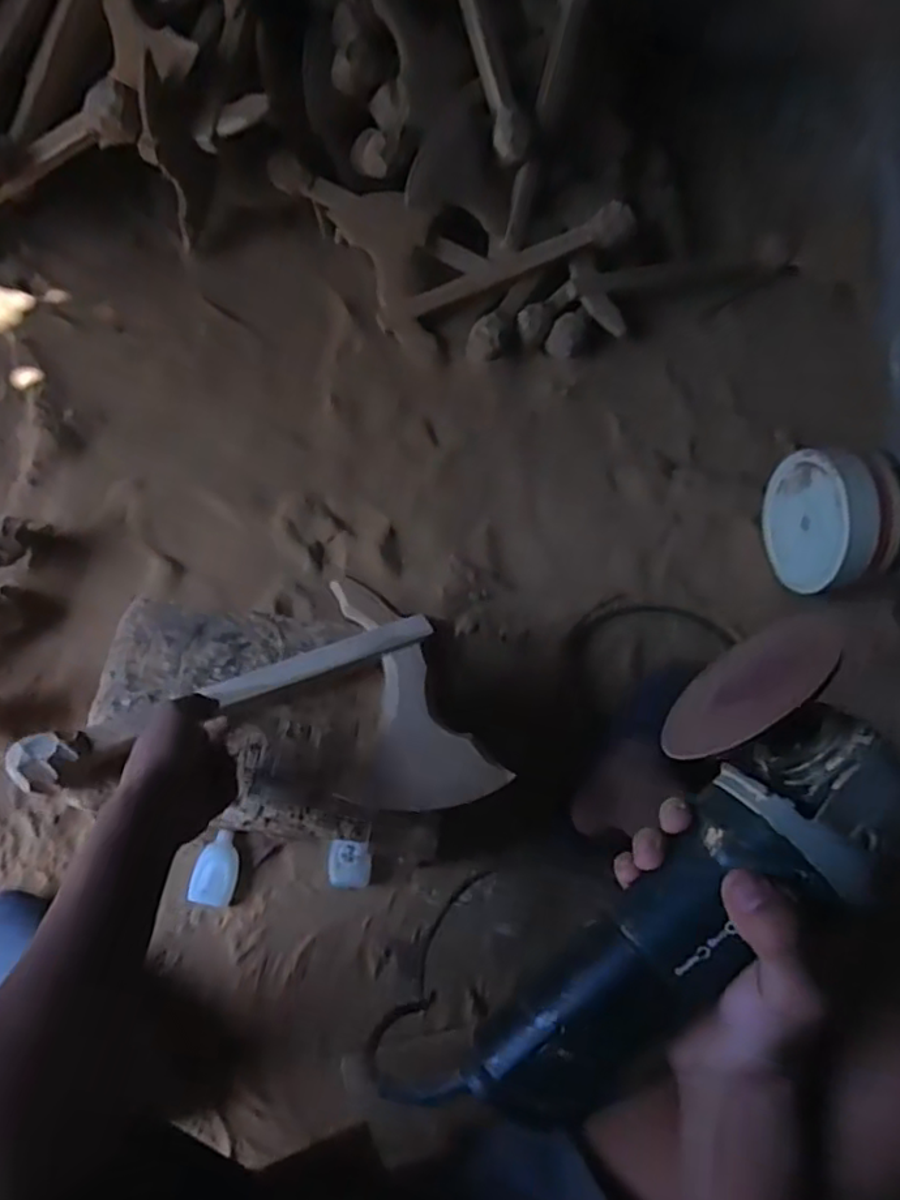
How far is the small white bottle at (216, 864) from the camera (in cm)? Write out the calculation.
Opposite edges: (224, 829), (208, 908)
Physical size ≈ 8.5 cm
Apparent size = sqrt((224 - 208)^2 + (908 - 829)^2) = 81 px
Focal length ≈ 750 px
Depth = focal length * physical size / apparent size = 750 * 8.5 / 81 = 78.7 cm
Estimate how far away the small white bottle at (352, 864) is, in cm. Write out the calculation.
Opposite edges: (349, 840), (349, 889)
Physical size ≈ 5.3 cm
Apparent size = 889 - 840 = 49 px
Depth = focal length * physical size / apparent size = 750 * 5.3 / 49 = 81.1 cm
